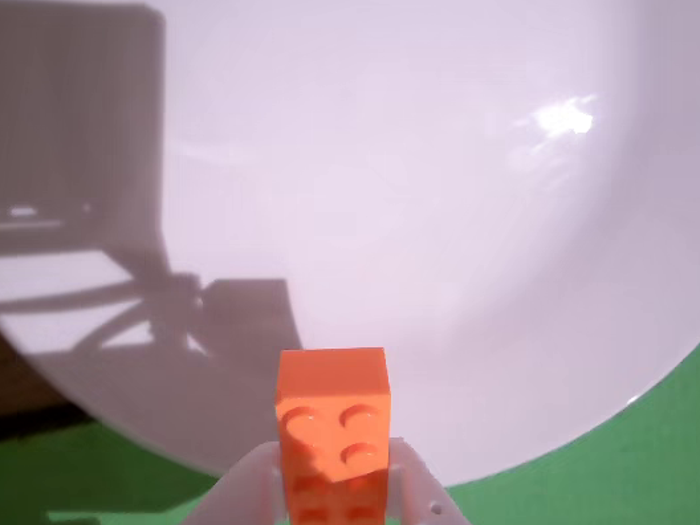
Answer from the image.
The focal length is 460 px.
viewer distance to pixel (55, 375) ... 0.098m.
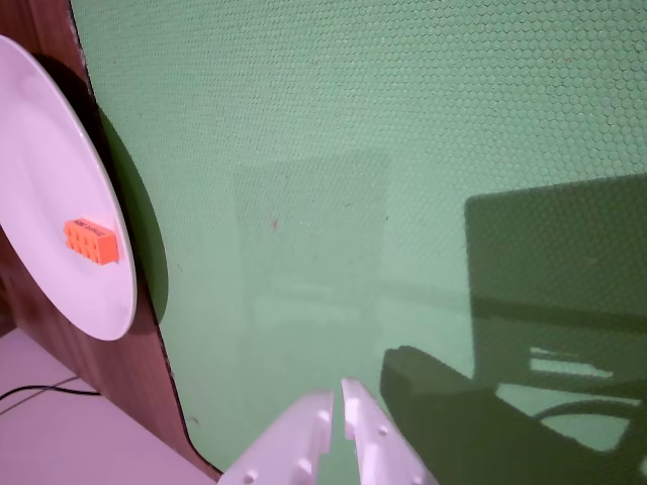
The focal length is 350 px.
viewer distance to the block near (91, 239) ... 0.211m.
